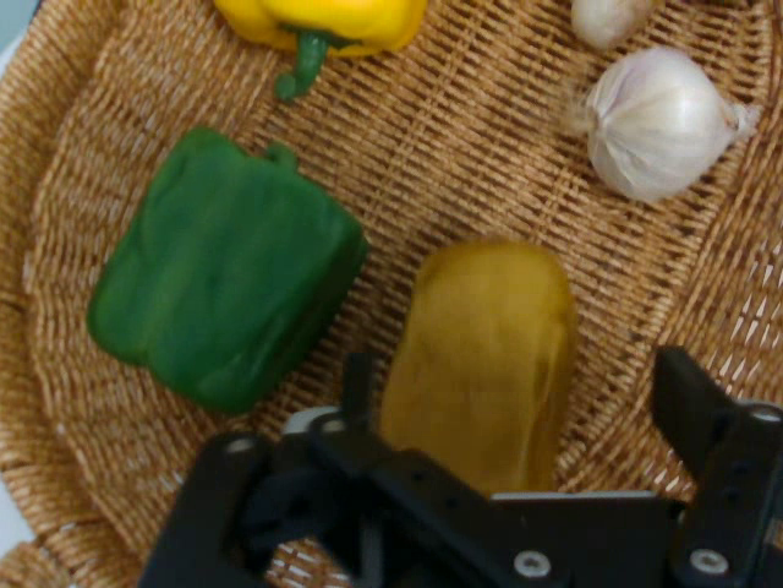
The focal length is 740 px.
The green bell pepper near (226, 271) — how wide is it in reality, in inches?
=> about 2.7 in
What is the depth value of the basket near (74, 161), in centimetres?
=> about 24.7 cm
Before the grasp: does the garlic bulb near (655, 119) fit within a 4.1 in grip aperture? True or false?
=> true
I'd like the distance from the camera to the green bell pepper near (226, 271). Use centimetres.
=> about 21.5 cm
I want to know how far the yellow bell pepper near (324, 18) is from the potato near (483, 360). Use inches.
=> about 4.6 in
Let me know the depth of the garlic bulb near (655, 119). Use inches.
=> about 9.2 in
